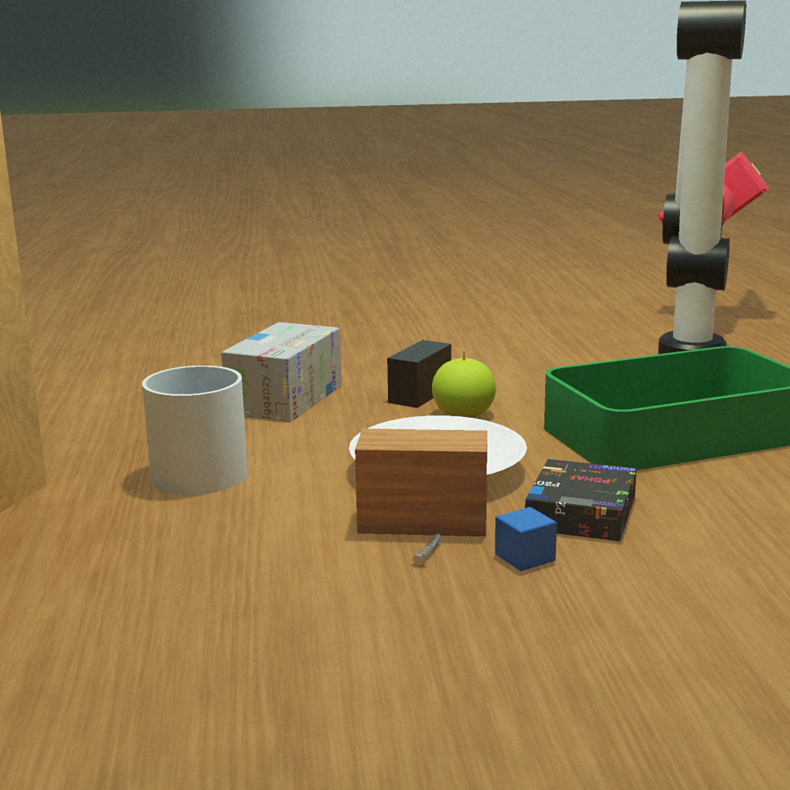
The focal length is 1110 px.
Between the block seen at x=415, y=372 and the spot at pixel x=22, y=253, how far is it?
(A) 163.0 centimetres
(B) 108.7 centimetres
B

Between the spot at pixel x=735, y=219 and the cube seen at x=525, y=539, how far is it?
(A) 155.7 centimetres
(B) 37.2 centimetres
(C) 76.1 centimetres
A

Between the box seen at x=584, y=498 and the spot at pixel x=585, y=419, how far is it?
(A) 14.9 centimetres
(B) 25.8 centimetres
A

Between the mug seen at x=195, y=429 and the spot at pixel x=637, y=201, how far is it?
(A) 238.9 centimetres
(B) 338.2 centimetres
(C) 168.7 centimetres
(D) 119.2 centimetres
C

